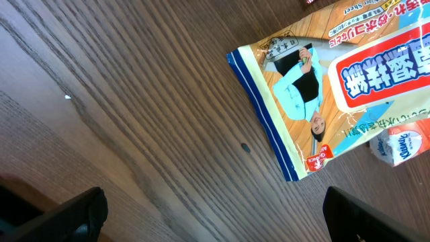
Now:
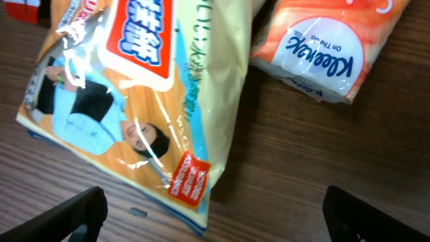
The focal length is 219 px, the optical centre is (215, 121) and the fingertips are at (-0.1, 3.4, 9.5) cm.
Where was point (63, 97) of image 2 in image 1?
[296, 71]
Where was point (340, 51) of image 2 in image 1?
[411, 149]
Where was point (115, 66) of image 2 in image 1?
[331, 78]
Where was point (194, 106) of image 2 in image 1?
[357, 133]
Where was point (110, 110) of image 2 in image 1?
[313, 100]
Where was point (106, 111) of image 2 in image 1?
[311, 99]
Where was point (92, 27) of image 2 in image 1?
[340, 47]
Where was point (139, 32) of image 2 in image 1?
[359, 75]
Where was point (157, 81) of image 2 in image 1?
[343, 103]
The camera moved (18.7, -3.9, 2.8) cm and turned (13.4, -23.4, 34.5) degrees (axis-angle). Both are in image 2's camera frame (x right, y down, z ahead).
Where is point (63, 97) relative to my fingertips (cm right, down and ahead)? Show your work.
Match in image 1: (296, 71)
Lens distortion: small
Without the rotation = (296, 71) rotated by (-13.4, 23.4, -34.5) degrees = (368, 43)
Shift in x = 368 - 63 = 305 px
Pixels from centre = 368 - 215 = 153 px
Depth = (focal length * move right - pixels from centre * move ahead) / shift = (219 * 18.7 - 153 * 2.8) / 305 = (4095.3 - 428.4) / 305 = 3666.9 / 305 = 12.0 cm
Right of the camera = (x - centre x) * depth / focal length = (63 - 215) * 12.0 / 219 = -8.3 cm
Down from the camera = (y - centre y) * depth / focal length = (97 - 121) * 12.0 / 219 = -1.3 cm
From the fingertips = (right, down, depth) - fingertips = (-8.3, -1.3, 12.0) - (-0.1, 3.4, 9.5) = (-8.2, -4.7, 2.5) cm
Would closing now pinch that exact spot? no
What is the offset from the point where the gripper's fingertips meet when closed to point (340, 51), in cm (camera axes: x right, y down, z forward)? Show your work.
Match in image 1: (411, 149)
Lens distortion: small
Without the rotation = (411, 149) rotated by (-13.4, 23.4, -34.5) degrees = (656, -4)
Shift in x = 656 - 340 = 316 px
Pixels from centre = 656 - 215 = 441 px
Depth = (focal length * move right - pixels from centre * move ahead) / shift = (219 * 18.7 - 441 * 2.8) / 316 = (4095.3 - 1234.8) / 316 = 2860.5 / 316 = 9.1 cm
Right of the camera = (x - centre x) * depth / focal length = (340 - 215) * 9.1 / 219 = 5.2 cm
Down from the camera = (y - centre y) * depth / focal length = (51 - 121) * 9.1 / 219 = -2.9 cm
From the fingertips = (right, down, depth) - fingertips = (5.2, -2.9, 9.1) - (-0.1, 3.4, 9.5) = (5.3, -6.3, -0.4) cm
Would closing now pinch that exact spot? no
